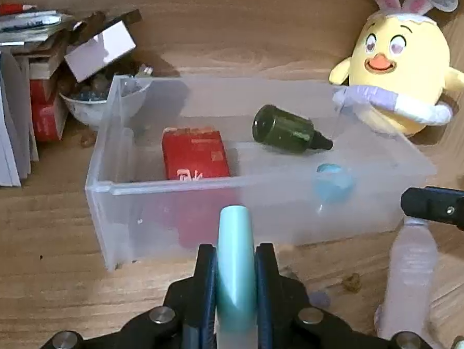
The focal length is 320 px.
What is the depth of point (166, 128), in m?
0.323
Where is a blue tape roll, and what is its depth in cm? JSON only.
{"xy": [334, 181], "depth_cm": 20.2}
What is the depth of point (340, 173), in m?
0.202
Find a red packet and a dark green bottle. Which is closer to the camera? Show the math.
Red packet: pixel (194, 155), depth ≈ 28.3 cm
Dark green bottle: pixel (285, 129), depth ≈ 31.2 cm
Comparison: 28.3 < 31.2
Closer: red packet
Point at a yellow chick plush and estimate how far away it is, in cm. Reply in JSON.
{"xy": [404, 72], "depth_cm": 34.4}
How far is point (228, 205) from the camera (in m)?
0.194
